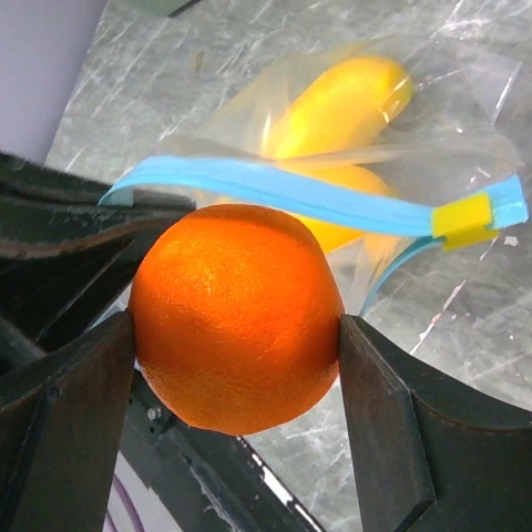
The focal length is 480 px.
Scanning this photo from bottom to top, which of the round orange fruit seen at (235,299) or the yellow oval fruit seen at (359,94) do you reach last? The yellow oval fruit
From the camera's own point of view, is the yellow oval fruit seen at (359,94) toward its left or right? Right
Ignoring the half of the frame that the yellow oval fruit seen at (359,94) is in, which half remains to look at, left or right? Left
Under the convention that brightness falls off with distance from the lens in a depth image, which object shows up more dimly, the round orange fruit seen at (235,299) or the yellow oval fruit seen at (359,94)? The yellow oval fruit
